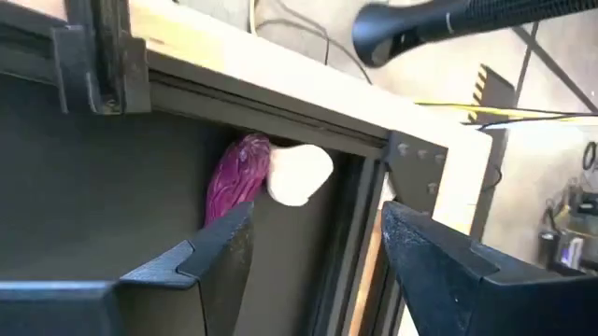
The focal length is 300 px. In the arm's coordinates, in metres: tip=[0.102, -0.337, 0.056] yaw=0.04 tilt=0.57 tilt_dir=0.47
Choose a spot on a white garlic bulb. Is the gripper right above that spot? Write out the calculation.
White garlic bulb: pixel (299, 173)
Going straight down, the gripper lands at: (263, 192)
Error right in the image ≈ 0.017 m
Error up in the image ≈ 0.009 m
Image right, in the arm's axes = (cos(yaw), sin(yaw)) = (cos(0.04), sin(0.04)) = (0.999, 0.040)
Image up, in the arm's axes = (-sin(yaw), cos(yaw)) = (-0.040, 0.999)
Move = error right × image right + error up × image up = 0.017 × (0.999, 0.040) + 0.009 × (-0.040, 0.999) = (0.017, 0.010) m
Target = tip + move = (0.102, -0.337) + (0.017, 0.010) = (0.119, -0.327) m
Length of the move = √(0.017² + 0.010²) = 0.01972 m
Lined up (within 0.02 m)? 0.01972 < 0.02, so yes
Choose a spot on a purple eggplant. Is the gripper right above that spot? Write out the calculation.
Purple eggplant: pixel (234, 177)
Going straight down, the gripper lands at: (263, 192)
Error right in the image ≈ -0.015 m
Error up in the image ≈ 0.009 m
Image right, in the arm's axes = (cos(yaw), sin(yaw)) = (cos(0.04), sin(0.04)) = (0.999, 0.040)
Image up, in the arm's axes = (-sin(yaw), cos(yaw)) = (-0.040, 0.999)
Move = error right × image right + error up × image up = -0.015 × (0.999, 0.040) + 0.009 × (-0.040, 0.999) = (-0.015, 0.008) m
Target = tip + move = (0.102, -0.337) + (-0.015, 0.008) = (0.087, -0.329) m
Length of the move = √((-0.015)² + 0.008²) = 0.017 m
Lined up (within 0.02 m)? 0.017 < 0.02, so yes
